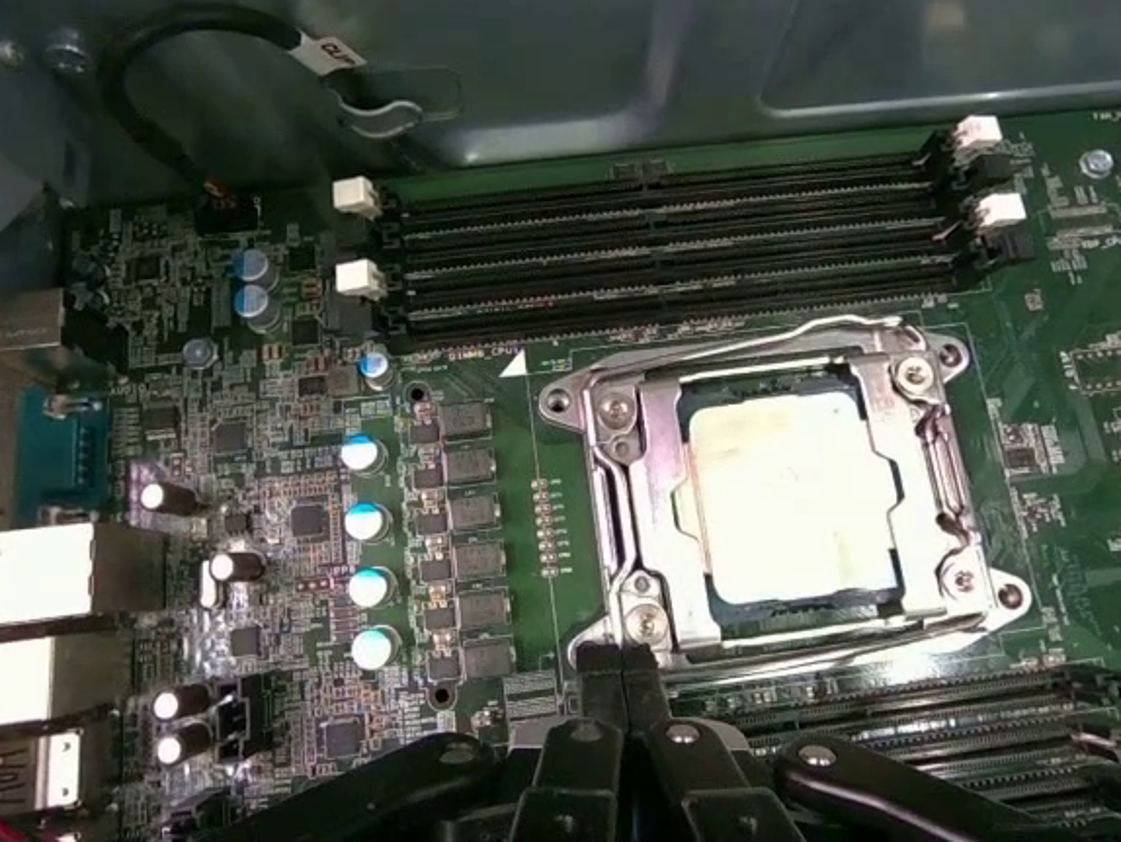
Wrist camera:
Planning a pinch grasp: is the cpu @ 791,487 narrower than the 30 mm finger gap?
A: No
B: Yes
A
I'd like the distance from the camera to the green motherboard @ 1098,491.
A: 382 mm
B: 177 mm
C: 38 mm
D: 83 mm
B
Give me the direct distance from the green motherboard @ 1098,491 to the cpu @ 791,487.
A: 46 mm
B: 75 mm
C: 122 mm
B
